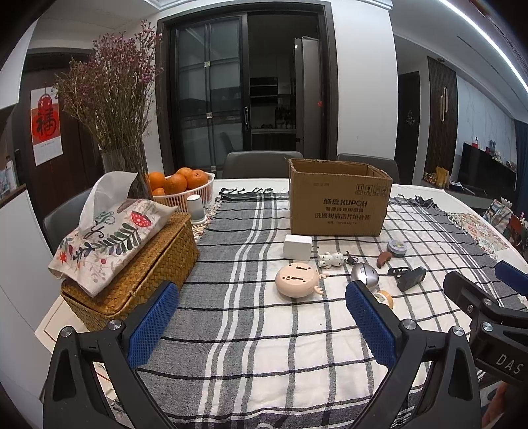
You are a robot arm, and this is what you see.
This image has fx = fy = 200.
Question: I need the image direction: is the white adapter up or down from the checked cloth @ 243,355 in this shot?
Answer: Up.

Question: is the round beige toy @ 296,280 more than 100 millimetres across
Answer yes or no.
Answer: No.

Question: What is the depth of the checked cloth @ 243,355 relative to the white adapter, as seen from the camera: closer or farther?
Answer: Closer.

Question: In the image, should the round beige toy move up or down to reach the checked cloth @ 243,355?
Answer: Down.

